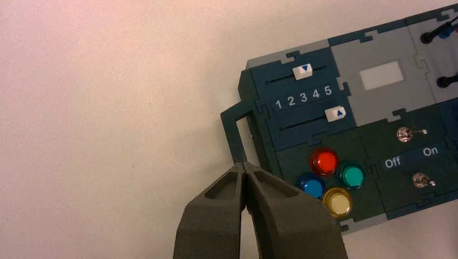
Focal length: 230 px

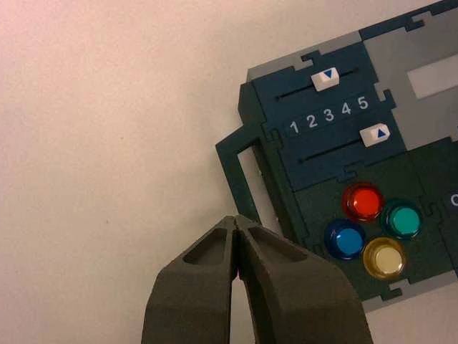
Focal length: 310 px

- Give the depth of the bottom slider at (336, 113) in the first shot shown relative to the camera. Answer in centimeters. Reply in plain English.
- From the lens, the bottom slider at (336, 113) in the first shot shown is about 25.1 centimetres away.
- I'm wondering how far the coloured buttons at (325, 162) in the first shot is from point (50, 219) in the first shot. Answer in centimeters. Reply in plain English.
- Measured in 3D, the distance from point (50, 219) in the first shot to the coloured buttons at (325, 162) in the first shot is 38.2 centimetres.
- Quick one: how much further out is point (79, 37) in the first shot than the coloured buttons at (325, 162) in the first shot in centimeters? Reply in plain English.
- Along the optical axis, point (79, 37) in the first shot lies beyond the coloured buttons at (325, 162) in the first shot by 10.4 centimetres.
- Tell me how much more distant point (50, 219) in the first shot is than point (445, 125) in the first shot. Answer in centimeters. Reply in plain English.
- The depth gap between point (445, 125) in the first shot and the farther point (50, 219) in the first shot is 6.5 centimetres.
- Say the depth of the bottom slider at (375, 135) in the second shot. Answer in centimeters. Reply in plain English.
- From where the picture was taken, the bottom slider at (375, 135) in the second shot is about 24.4 centimetres away.
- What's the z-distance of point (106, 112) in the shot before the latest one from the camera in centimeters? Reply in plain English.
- The camera's distance to point (106, 112) in the shot before the latest one comes out to 34.7 centimetres.
